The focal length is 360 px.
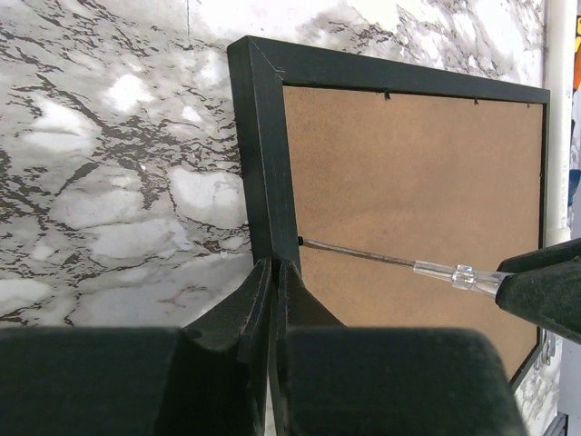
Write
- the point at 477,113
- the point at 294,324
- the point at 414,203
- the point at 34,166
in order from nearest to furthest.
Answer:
the point at 294,324
the point at 34,166
the point at 414,203
the point at 477,113

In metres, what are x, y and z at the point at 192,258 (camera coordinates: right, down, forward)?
(-0.040, 0.014, 0.140)

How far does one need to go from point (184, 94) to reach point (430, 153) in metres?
0.171

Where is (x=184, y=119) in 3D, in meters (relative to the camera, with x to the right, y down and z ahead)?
(-0.041, -0.039, 0.133)

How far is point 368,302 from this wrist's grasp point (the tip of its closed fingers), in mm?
78

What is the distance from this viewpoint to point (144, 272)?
127 mm

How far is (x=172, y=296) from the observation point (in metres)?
0.135

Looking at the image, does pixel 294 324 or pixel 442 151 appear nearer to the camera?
pixel 294 324

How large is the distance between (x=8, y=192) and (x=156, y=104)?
0.053 m

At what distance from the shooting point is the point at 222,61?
0.142 m

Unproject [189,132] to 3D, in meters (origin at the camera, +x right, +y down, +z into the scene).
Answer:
(-0.040, -0.034, 0.135)

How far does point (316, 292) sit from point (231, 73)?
0.346 ft

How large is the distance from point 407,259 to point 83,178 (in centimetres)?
18.7

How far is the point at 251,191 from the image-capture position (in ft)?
0.491

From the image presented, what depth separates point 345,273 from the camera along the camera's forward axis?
0.614 feet

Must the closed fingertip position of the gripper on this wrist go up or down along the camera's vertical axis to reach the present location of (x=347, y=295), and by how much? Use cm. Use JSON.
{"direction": "down", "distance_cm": 2.0}

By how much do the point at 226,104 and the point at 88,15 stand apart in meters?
0.053

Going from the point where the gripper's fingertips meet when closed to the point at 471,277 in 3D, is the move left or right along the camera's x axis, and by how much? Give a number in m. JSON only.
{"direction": "right", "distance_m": 0.076}

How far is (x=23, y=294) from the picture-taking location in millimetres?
104

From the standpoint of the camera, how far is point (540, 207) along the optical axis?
44.4 centimetres

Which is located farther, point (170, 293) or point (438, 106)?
point (438, 106)

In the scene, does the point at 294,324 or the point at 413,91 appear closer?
the point at 294,324

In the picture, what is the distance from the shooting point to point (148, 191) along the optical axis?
0.126 m

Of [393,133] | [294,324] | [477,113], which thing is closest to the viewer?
[294,324]

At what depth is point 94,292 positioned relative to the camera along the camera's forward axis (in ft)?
0.383

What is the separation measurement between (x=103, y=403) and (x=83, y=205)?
0.100 m

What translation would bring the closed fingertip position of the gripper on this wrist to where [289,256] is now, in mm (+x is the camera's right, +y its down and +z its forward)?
(5, -4, 5)
